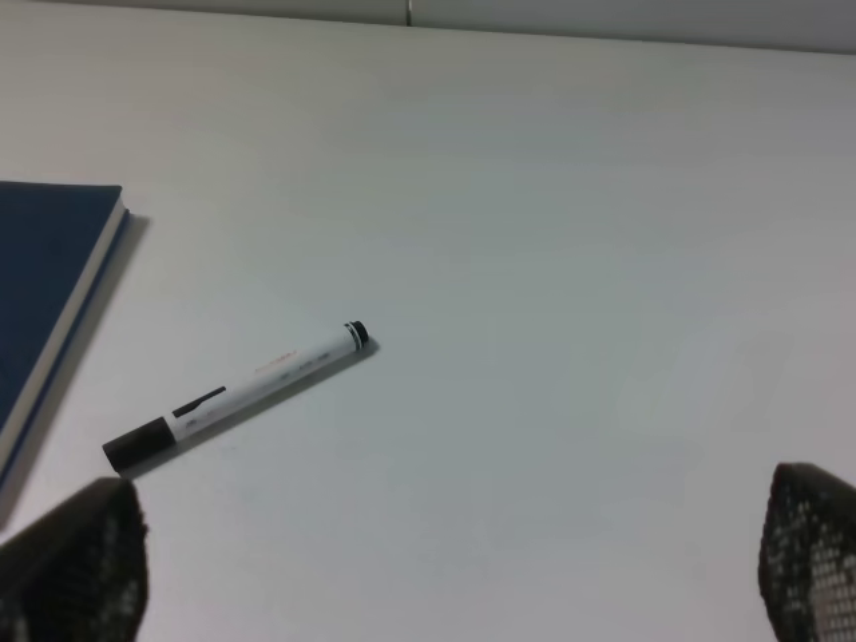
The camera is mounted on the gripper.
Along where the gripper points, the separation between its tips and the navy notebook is 36.3 cm.
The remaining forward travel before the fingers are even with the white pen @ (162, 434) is 25.0 cm.
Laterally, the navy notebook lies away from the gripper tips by 21.8 cm to the left.
